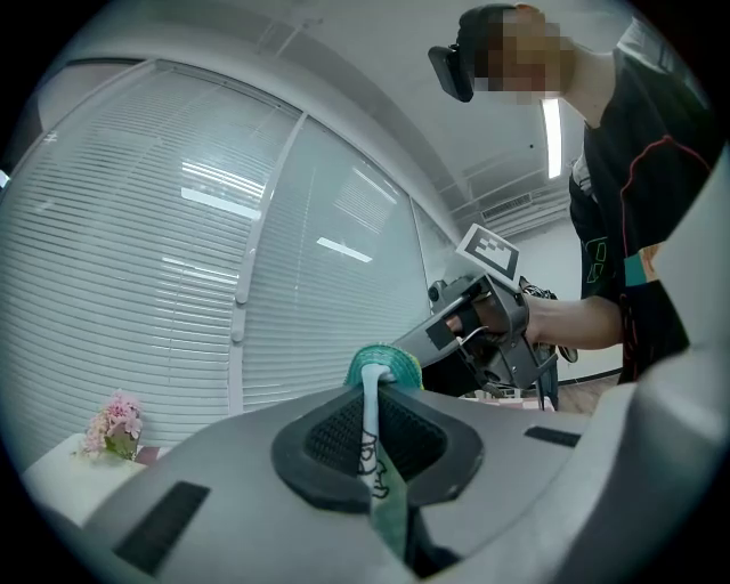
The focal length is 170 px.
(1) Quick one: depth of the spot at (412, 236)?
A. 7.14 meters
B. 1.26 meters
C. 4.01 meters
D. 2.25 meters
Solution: B. 1.26 meters
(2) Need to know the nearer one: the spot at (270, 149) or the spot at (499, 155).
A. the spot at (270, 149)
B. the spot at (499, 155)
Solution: A. the spot at (270, 149)
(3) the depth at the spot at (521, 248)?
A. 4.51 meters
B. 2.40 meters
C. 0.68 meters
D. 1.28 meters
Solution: B. 2.40 meters
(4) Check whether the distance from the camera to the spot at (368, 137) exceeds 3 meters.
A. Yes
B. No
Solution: B. No
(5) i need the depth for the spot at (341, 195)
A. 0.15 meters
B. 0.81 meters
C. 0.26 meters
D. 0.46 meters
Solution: B. 0.81 meters
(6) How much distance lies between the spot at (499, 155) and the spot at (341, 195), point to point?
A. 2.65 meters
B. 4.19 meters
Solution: A. 2.65 meters
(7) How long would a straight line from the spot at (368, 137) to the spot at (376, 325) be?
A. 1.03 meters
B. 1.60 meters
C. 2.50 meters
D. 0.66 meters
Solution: B. 1.60 meters
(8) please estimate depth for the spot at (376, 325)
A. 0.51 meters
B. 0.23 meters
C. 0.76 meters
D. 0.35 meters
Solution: C. 0.76 meters
